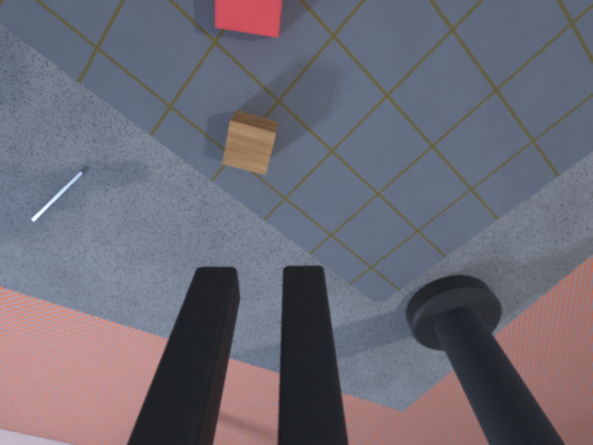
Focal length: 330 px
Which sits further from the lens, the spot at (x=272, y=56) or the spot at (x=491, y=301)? The spot at (x=491, y=301), by depth.
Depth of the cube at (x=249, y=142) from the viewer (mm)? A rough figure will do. It's roughly 218 mm from the lens.
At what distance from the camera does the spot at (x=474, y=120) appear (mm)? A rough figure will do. Close to 244 mm.
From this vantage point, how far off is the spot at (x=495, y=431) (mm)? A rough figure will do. Approximately 230 mm.
